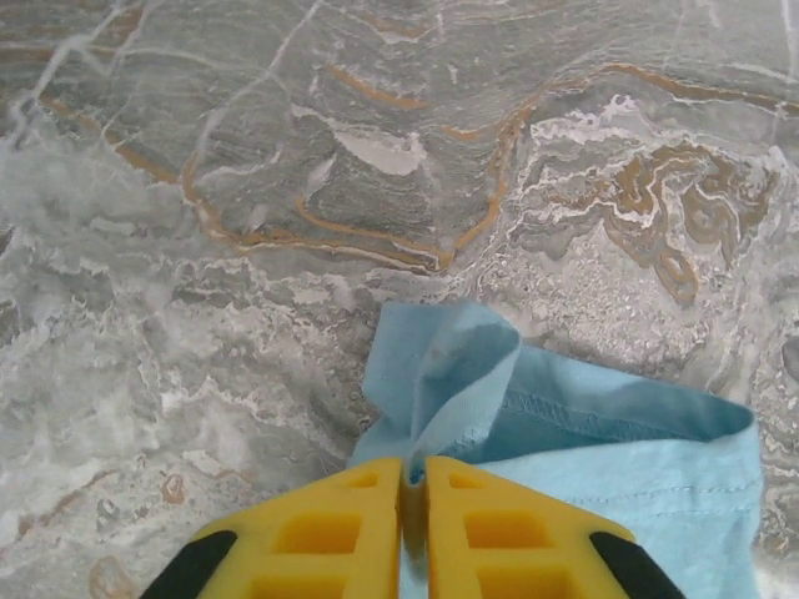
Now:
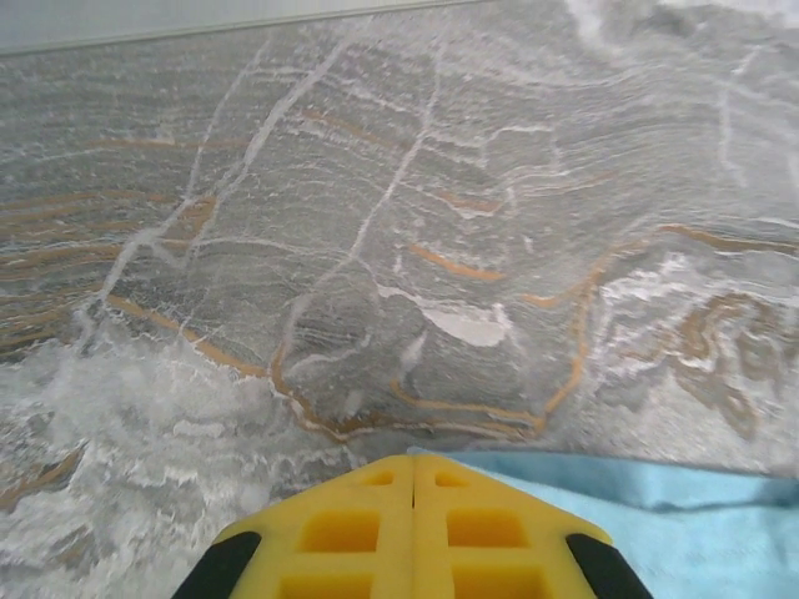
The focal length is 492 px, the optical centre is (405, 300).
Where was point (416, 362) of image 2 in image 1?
[323, 183]
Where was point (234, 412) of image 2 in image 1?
[145, 214]
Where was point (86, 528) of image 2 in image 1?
[10, 303]
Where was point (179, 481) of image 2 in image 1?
[92, 271]
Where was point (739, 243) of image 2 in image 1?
[702, 91]
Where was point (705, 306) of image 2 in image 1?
[651, 156]
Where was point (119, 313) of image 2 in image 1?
[49, 112]
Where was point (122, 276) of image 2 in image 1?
[54, 78]
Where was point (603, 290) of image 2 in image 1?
[532, 128]
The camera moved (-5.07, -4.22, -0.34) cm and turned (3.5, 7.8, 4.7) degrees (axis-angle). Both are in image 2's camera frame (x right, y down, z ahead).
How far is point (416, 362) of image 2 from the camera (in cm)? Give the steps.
Match in image 1: (323, 183)
Lens distortion: small
Corrected for the turn = (323, 183) rotated by (-3.5, -7.8, -4.7) degrees = (245, 221)
Parallax in x = 245 - 416 = -171 px
Pixels from centre = 245 - 405 = -160 px
Depth = (focal length * move right - pixels from centre * move ahead) / parallax = (492 * (-5.07) - (-160) * (-0.34)) / (-171) = (-2494.44 - 54.4) / (-171) = -2548.84 / (-171) = 14.9 cm
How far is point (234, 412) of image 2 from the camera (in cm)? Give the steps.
Match in image 1: (145, 214)
Lens distortion: small
Corrected for the turn = (145, 214) rotated by (-3.5, -7.8, -4.7) degrees = (49, 265)
Parallax in x = 49 - 234 = -185 px
Pixels from centre = 49 - 405 = -356 px
Depth = (focal length * move right - pixels from centre * move ahead) / parallax = (492 * (-5.07) - (-356) * (-0.34)) / (-185) = (-2494.44 - 121.04) / (-185) = -2615.48 / (-185) = 14.1 cm
